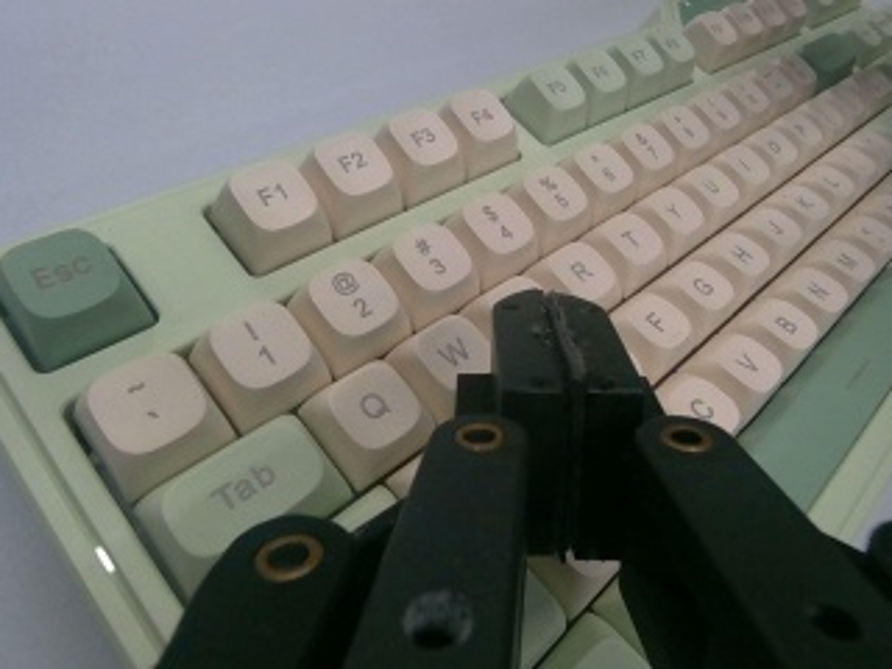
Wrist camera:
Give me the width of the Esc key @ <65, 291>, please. 20 millimetres
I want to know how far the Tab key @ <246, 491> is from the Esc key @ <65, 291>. 43 millimetres
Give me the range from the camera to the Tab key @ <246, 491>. 88 millimetres
